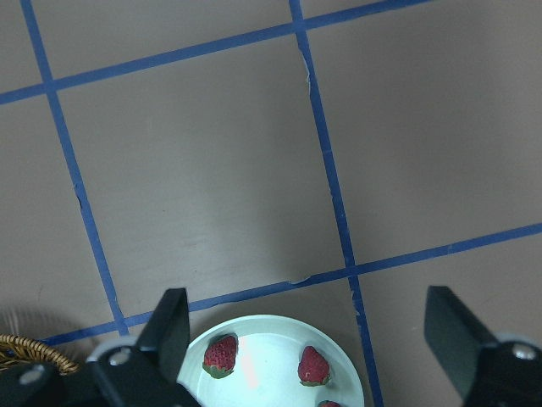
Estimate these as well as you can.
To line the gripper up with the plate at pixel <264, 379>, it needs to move 0.029 m to the left.
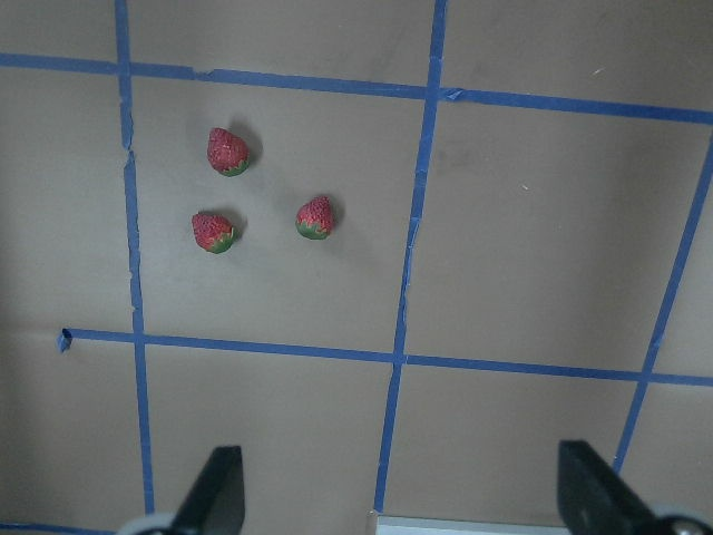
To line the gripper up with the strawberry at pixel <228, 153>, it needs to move 0.113 m to the left.
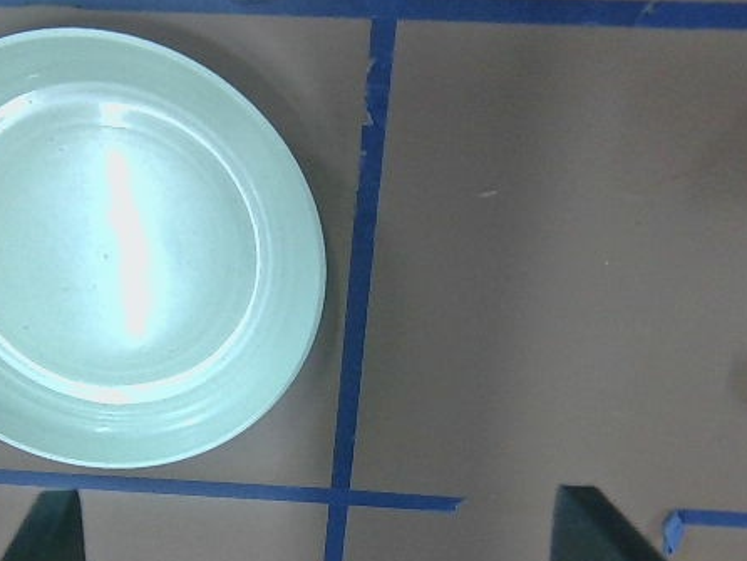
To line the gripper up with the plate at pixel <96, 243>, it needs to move 0.088 m to the left.
